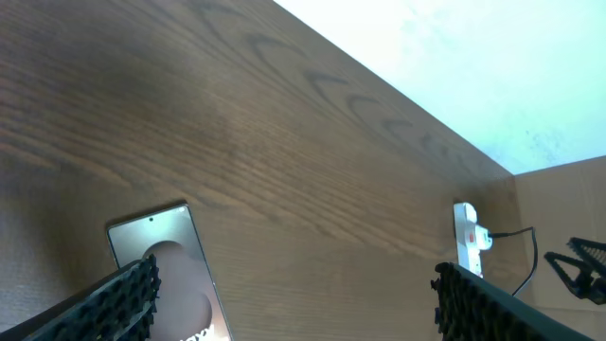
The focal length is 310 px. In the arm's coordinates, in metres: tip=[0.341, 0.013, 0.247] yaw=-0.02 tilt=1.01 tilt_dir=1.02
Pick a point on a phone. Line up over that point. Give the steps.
Phone: pixel (158, 233)
Going straight down, the gripper lands at: (128, 281)
Offset right in the image: about 0.019 m
Offset up in the image: about 0.046 m
Image right, in the arm's axes = (cos(yaw), sin(yaw)) = (cos(-0.02), sin(-0.02)) = (1.000, -0.020)
Image up, in the arm's axes = (-sin(yaw), cos(yaw)) = (0.020, 1.000)
Move = offset right * image right + offset up * image up = 0.019 * (1.000, -0.020) + 0.046 * (0.020, 1.000) = (0.020, 0.046) m
New position = tip + move = (0.341, 0.013) + (0.020, 0.046) = (0.361, 0.059) m
Distance to move = sqrt(0.020^2 + 0.046^2) = 0.050 m
Lined up to begin with (within 0.02 m)? 0.050 >= 0.02, so no
